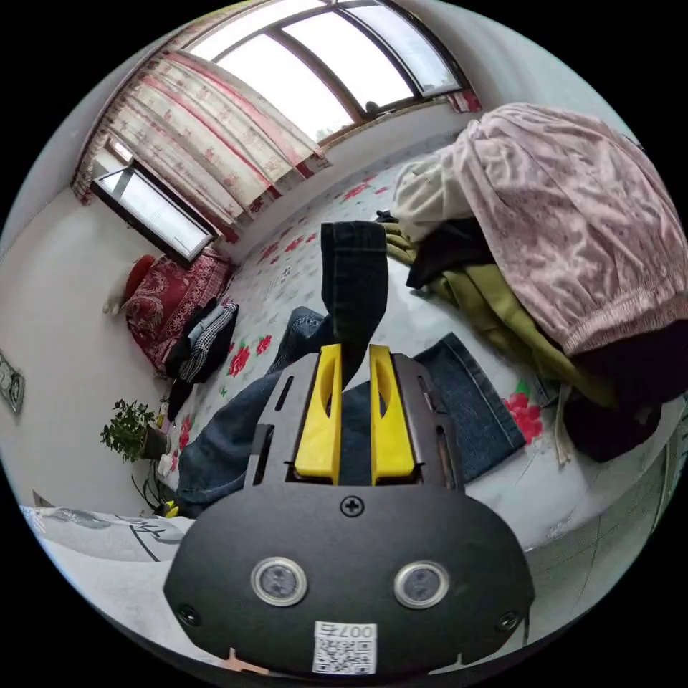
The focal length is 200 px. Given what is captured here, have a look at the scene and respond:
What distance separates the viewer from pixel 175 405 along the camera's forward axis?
0.96 metres

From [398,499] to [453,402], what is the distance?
0.26 meters

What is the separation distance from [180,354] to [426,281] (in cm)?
92.9

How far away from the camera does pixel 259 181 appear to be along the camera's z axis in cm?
115.4

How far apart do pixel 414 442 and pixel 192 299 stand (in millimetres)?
1747

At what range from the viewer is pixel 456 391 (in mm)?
266

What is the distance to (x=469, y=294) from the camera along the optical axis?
10.63 inches

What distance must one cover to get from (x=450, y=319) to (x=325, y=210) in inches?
47.06

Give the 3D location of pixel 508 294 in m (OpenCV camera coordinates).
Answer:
(0.217, -0.077, 0.210)

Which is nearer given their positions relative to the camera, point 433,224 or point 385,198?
point 433,224

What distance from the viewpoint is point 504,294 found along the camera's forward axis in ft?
0.71

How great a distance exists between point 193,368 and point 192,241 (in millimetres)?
1422

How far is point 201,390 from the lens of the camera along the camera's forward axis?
2.748 feet

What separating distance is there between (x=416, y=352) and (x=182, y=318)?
1578mm

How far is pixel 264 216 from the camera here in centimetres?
139.9

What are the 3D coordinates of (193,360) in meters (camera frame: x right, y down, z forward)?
(-0.664, 0.034, 0.734)

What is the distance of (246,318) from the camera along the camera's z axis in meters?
0.90

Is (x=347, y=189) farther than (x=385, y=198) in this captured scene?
Yes

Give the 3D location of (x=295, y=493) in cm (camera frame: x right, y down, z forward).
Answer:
(-1.4, 3.9, 4.8)

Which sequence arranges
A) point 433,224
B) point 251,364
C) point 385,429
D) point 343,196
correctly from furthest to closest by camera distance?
point 343,196 > point 251,364 > point 433,224 > point 385,429

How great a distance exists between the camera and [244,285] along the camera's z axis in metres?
1.23

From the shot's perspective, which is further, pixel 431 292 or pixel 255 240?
pixel 255 240

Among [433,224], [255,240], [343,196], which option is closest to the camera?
[433,224]
